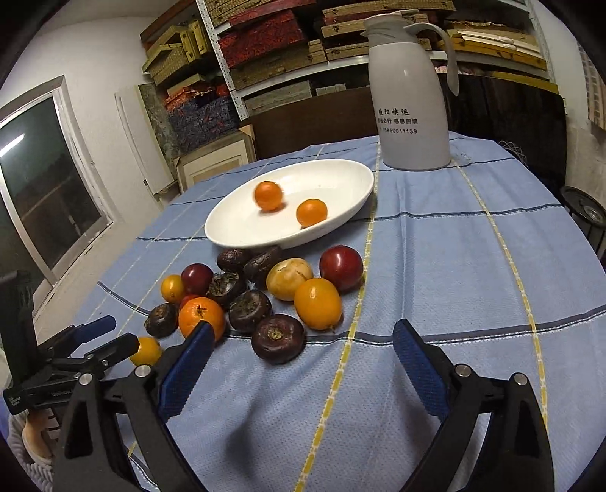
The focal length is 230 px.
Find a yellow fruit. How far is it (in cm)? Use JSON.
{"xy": [289, 274], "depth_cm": 19.6}
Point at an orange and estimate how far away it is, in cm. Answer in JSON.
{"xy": [316, 296], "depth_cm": 17.1}
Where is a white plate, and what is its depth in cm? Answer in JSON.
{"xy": [236, 223], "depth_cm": 35.8}
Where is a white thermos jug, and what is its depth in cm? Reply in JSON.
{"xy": [405, 84], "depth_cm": 26.7}
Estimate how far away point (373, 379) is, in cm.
13.5
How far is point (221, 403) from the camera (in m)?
0.148
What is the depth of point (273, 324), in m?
0.174
